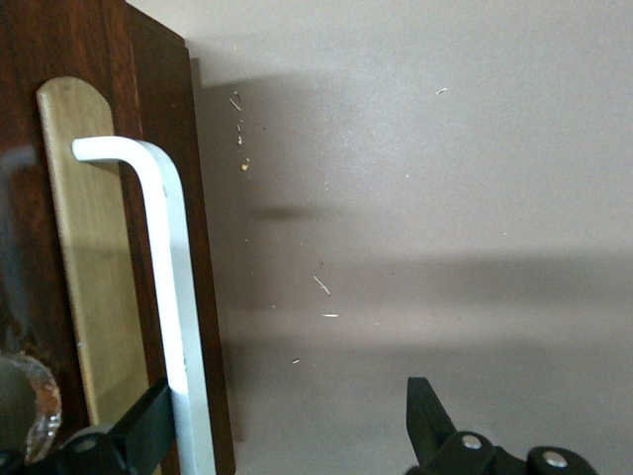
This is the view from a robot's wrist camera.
Q: in the gripper's own frame, how should the end effector translate to align with the white handle at 154,167?
Answer:
left: 5 centimetres, then up: 9 centimetres
